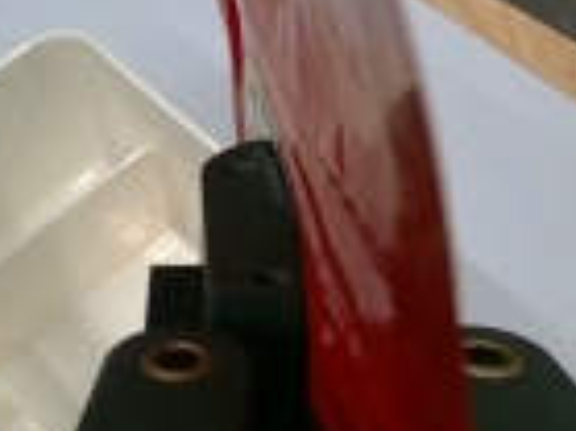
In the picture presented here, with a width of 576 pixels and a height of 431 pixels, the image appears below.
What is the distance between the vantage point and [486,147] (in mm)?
453

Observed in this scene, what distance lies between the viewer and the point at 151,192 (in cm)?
42.2

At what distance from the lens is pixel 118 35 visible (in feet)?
1.73

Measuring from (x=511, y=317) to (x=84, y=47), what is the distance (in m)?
0.23

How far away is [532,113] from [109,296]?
0.23 m

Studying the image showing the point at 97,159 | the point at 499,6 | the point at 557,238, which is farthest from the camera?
the point at 499,6

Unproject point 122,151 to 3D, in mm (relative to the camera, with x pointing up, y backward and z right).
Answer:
(32, -448, -84)

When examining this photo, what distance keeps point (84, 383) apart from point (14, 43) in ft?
0.77

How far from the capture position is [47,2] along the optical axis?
0.55 m

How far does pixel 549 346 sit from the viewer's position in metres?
0.40

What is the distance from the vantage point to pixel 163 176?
1.370 ft

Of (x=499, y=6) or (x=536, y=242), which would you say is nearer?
(x=536, y=242)

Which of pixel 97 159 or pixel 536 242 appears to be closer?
pixel 536 242

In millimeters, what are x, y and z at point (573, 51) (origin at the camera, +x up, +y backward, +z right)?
(90, -500, 155)

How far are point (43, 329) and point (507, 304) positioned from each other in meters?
0.21

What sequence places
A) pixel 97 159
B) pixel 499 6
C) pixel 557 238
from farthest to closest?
pixel 499 6
pixel 97 159
pixel 557 238

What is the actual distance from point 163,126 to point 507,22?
22.9cm

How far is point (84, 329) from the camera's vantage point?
16.71 inches

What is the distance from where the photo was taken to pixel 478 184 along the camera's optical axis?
0.44 meters

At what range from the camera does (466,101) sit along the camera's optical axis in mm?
469

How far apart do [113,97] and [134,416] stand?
36.4cm

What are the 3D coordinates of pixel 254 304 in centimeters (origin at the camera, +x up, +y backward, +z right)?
(-0.8, -8.5, -0.3)
